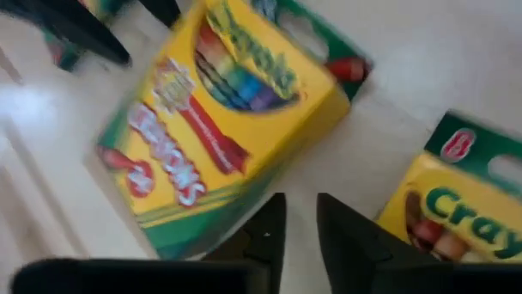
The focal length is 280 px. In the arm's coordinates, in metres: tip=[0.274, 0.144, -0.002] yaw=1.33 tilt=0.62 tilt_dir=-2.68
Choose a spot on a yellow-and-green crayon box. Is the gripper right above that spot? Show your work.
Yellow-and-green crayon box: pixel (466, 211)
Spot straight below the gripper: (310, 201)
Gap right in the image ≈ 0.055 m
Gap up in the image ≈ -0.001 m
Image right, in the arm's axes = (cos(yaw), sin(yaw)) = (cos(1.33), sin(1.33)) = (0.238, 0.971)
Image up, in the arm's axes = (-sin(yaw), cos(yaw)) = (-0.971, 0.238)
Move = gap right · image right + gap up · image up = 0.055 · (0.238, 0.971) + (-0.001) · (-0.971, 0.238) = (0.014, 0.053) m
Target = tip + move = (0.274, 0.144) + (0.014, 0.053) = (0.288, 0.197) m
Distance to move = √(0.014² + 0.053²) = 0.055 m
Lined up (within 0.02 m)? 0.055 ≥ 0.02, so no
